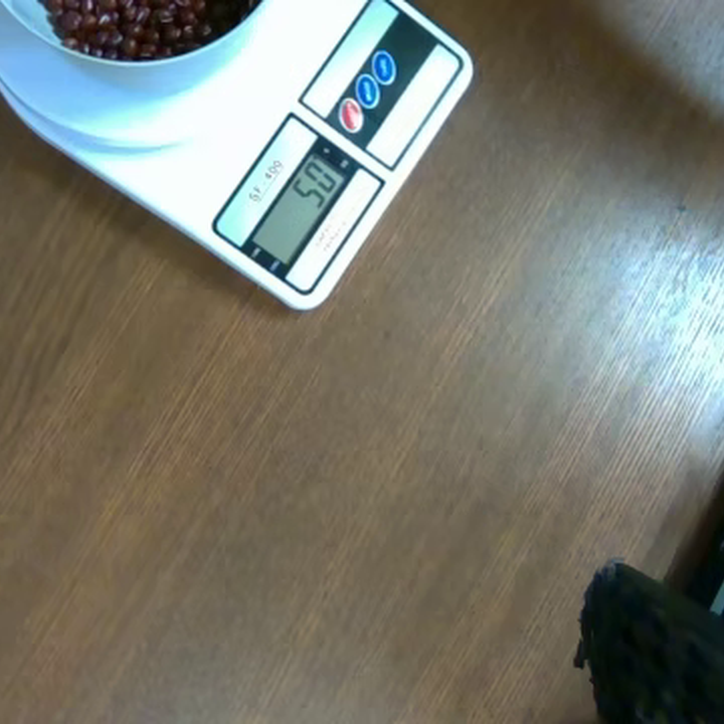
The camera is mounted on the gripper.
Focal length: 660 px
### For the TCP to reach the scale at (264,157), what translation is needed in the TCP frame in centimetres? Use a full sentence.
Measured from the fingertips in the gripper frame, the scale lies 1.2 cm left, 2.4 cm up and 24.4 cm forward.

### Figure out the three-component gripper-frame offset to the grey display. [centimetres] Use a full sentence.
Getting the fingertips onto the grey display requires moving 1.1 cm right, 1.1 cm up and 24.2 cm forward.

### how far do the fingers have to go forward to get to the white bowl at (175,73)
[centimetres] Use a full sentence.
For the fingertips to be even with the white bowl, the arm must advance 20.6 cm.

### Which way is the white bowl from the fingertips, left or right, and how far in centimetres? Use a full sentence.
The horizontal offset in the image from the tool tip to the white bowl is 4.4 cm left.

### Based on the hand-eye camera, up or down to aim at the white bowl? Use a full sentence.
In the camera picture, the vertical way to aim at the white bowl is up.

